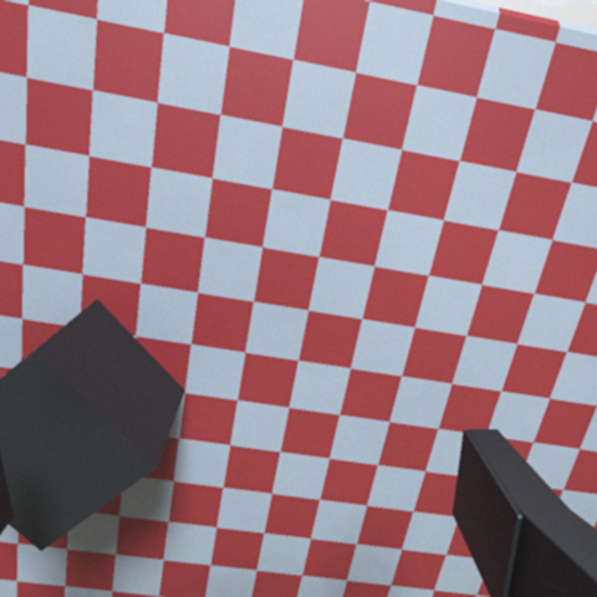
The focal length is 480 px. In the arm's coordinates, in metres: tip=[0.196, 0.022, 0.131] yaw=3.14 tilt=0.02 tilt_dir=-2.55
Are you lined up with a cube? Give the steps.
Cube: at (74, 423)
Where the gripper would land: (249, 352)
Offset right in the image: about -0.040 m
Offset up in the image: about 0.000 m
Image right, in the arm's axes = (cos(yaw), sin(yaw)) = (cos(3.14), sin(3.14)) = (-1.000, 0.002)
Image up, in the arm's axes = (-sin(yaw), cos(yaw)) = (-0.002, -1.000)
Move = offset right * image right + offset up * image up = -0.040 * (-1.000, 0.002) + 0.000 * (-0.002, -1.000) = (0.040, 0.000) m
Goal = tip + move = (0.196, 0.022) + (0.040, 0.000) = (0.236, 0.022) m
Length of the move = sqrt(0.040^2 + 0.000^2) = 0.040 m
Lined up (within 0.02 m)? 0.040 >= 0.02, so no
